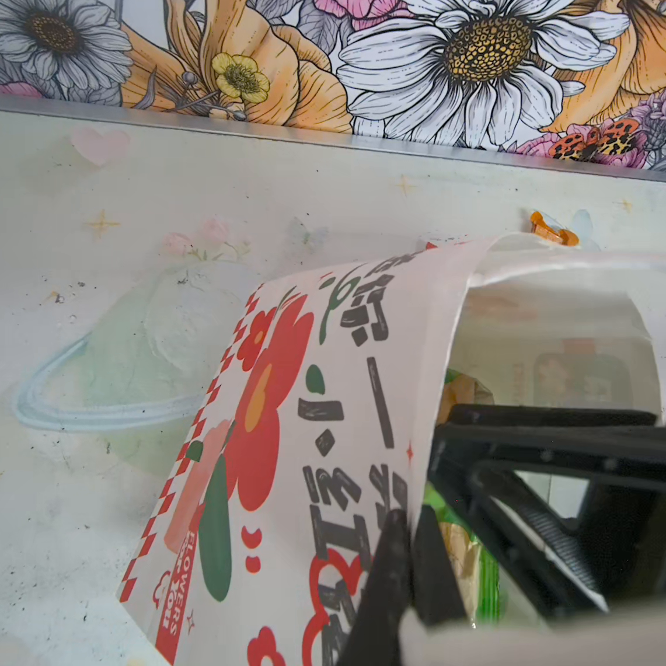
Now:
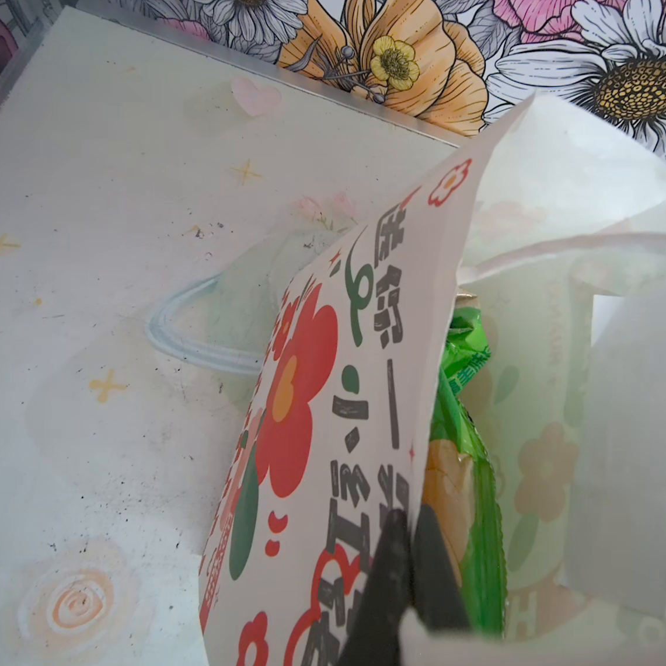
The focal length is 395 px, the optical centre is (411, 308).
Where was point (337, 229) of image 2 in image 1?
[211, 257]
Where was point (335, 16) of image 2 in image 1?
[162, 44]
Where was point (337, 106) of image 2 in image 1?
[193, 134]
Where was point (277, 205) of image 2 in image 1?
[142, 248]
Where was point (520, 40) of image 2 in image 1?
[353, 28]
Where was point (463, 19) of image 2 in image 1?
[289, 20]
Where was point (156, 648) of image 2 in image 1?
out of view
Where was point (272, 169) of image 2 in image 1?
[130, 214]
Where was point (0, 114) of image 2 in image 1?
out of view
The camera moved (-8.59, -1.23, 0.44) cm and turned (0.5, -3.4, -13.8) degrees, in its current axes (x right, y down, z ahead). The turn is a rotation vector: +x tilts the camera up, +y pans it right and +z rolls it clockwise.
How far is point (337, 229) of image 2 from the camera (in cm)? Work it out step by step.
In image 1: (211, 257)
Lens distortion: small
Without the rotation = (211, 257) rotated by (-0.5, 3.4, 13.8) degrees = (257, 220)
Shift in x = 257 - 337 = -80 px
Pixels from centre = 257 - 411 = -154 px
Depth = (focal length × move right - pixels from centre × move ahead) / shift = (395 × (-8.59) - (-154) × 0.44) / (-80) = (-3393.05 - (-67.76)) / (-80) = -3325.29 / (-80) = 41.6 cm
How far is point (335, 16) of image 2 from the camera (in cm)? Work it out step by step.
In image 1: (162, 44)
Lens distortion: small, but non-square pixels can throw off triangulation
Depth ≈ 42.0 cm
